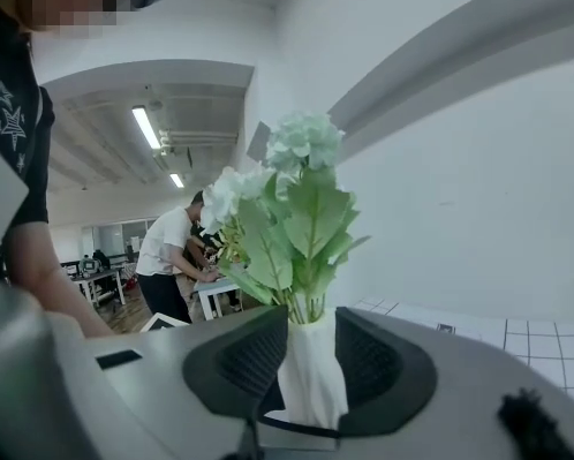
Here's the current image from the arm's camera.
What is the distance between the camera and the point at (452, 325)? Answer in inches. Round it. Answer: ~10 in
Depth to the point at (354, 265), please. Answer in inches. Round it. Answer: ~31 in
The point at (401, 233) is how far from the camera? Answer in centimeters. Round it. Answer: ~53 cm
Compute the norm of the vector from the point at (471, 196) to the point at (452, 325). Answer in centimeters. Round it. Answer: ~33 cm
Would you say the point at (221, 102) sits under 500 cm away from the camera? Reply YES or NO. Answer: YES
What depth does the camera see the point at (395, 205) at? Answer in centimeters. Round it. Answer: ~54 cm
